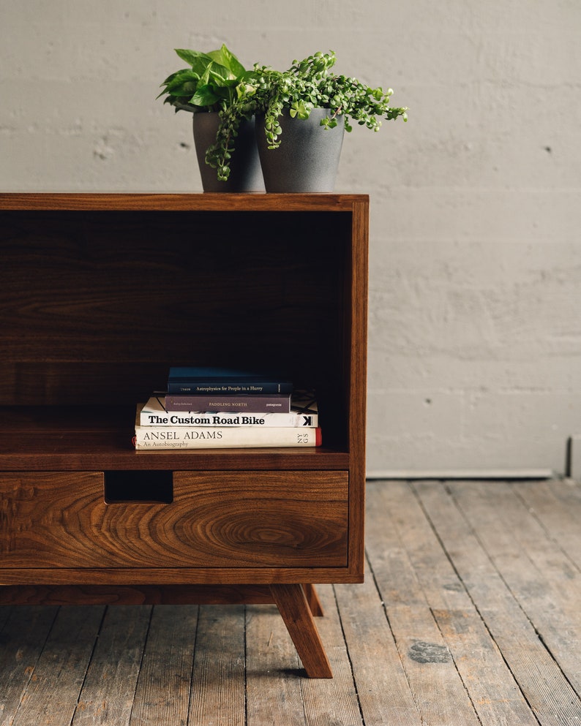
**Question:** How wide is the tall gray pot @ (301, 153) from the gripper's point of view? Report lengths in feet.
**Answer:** 0.4 feet

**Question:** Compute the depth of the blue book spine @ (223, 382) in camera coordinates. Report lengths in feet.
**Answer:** 5.8 feet

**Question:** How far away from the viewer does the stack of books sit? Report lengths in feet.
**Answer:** 5.7 feet

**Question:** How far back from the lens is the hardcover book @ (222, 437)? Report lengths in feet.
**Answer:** 5.7 feet

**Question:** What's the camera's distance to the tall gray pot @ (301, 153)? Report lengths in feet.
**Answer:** 5.6 feet

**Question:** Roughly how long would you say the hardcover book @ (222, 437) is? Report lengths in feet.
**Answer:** 0.9 feet

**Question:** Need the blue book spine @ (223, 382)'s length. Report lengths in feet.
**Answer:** 0.6 feet

